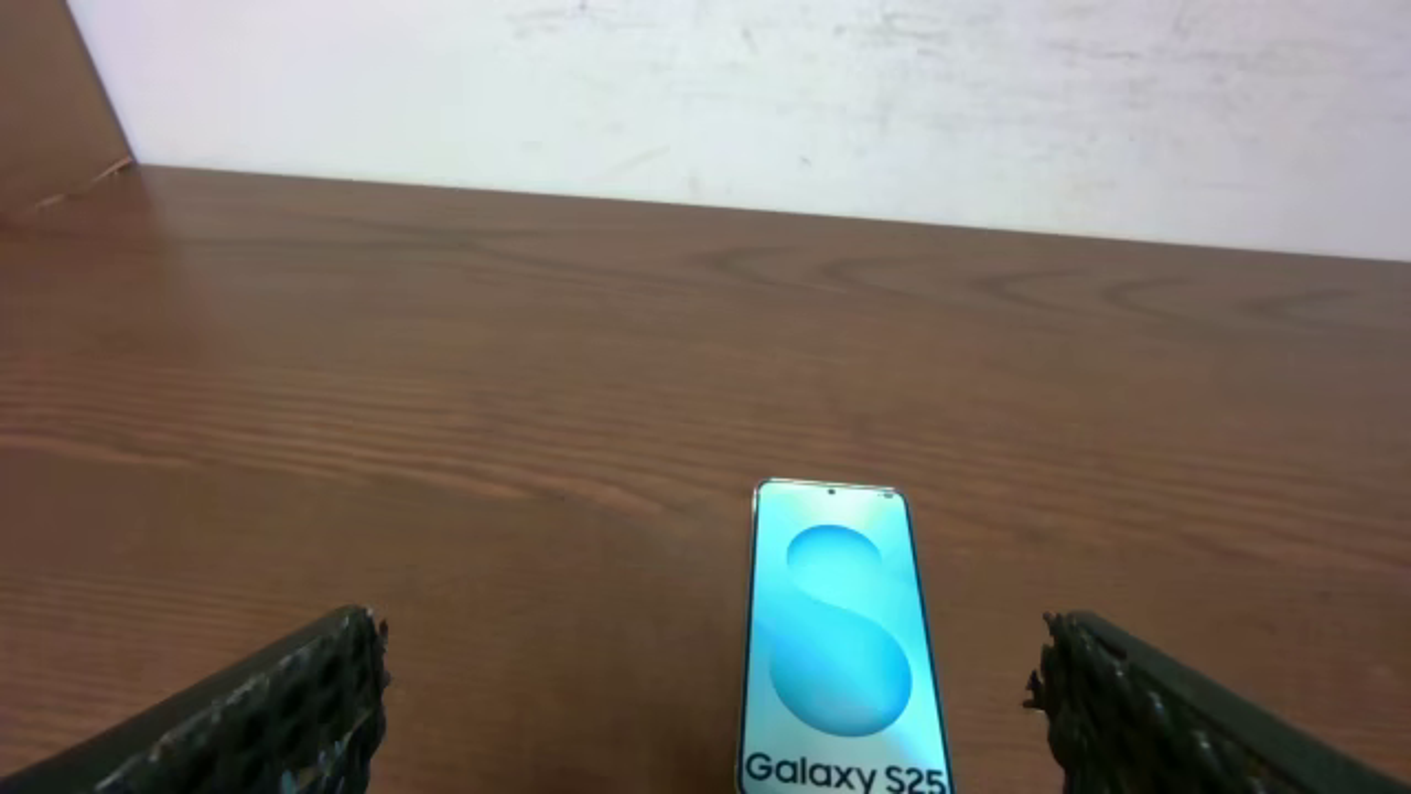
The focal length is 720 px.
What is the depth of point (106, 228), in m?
0.53
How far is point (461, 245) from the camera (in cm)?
53.0
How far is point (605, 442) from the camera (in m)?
0.36
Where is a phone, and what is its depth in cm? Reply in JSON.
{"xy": [841, 709], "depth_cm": 24.6}
